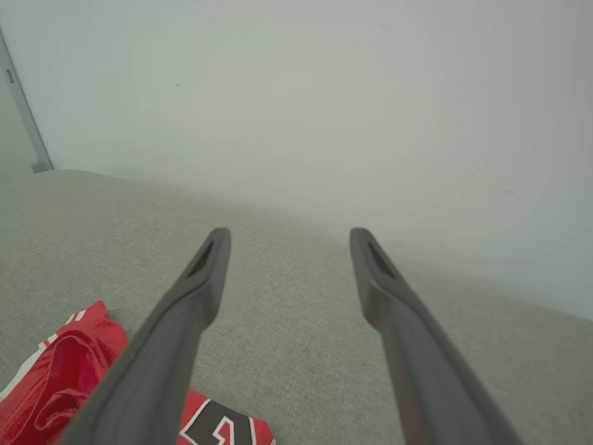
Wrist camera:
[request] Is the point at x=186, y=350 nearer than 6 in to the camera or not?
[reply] yes
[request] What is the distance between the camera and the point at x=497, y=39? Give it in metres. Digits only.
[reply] 0.407
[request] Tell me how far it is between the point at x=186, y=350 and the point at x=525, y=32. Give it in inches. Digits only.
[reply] 21.3
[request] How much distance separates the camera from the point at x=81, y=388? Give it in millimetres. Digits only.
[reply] 215
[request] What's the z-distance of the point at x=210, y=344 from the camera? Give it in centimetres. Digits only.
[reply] 29.3
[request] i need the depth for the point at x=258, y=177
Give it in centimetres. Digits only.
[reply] 66.3
